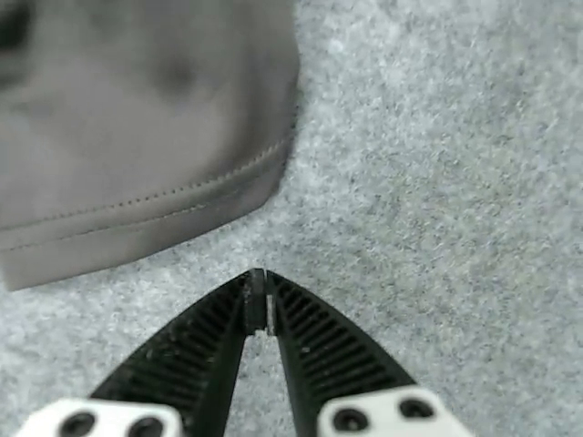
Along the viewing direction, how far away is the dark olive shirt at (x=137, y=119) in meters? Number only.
0.111
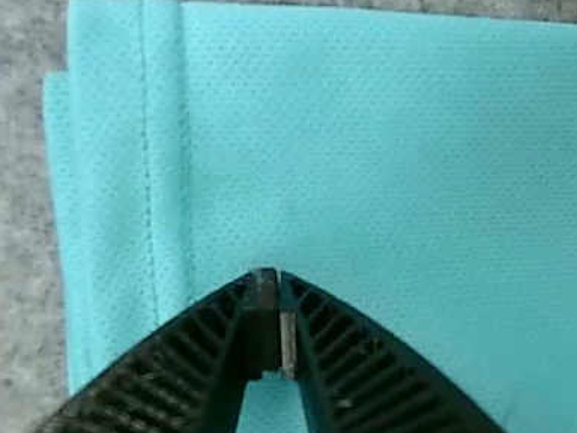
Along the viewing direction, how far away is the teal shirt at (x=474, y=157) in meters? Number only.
0.137
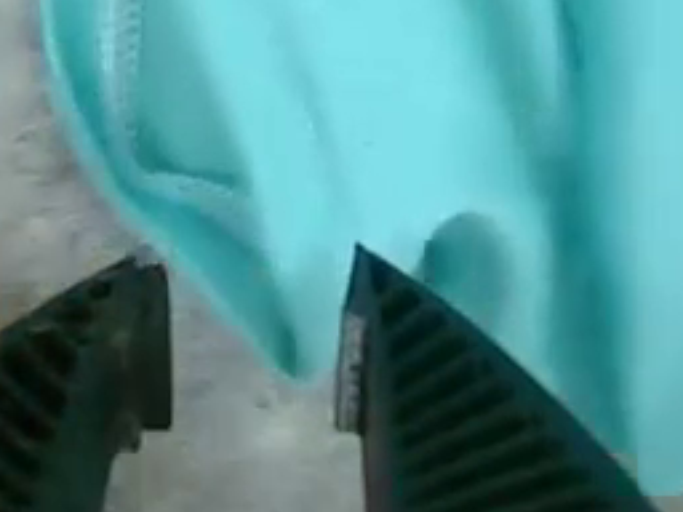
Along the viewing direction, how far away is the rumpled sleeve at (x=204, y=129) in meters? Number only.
0.172
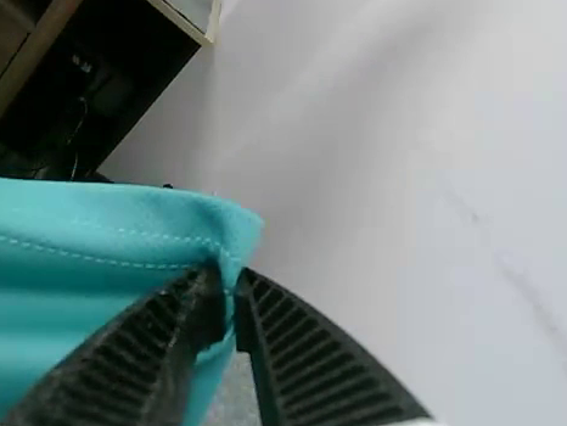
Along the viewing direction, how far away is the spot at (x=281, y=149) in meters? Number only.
1.149
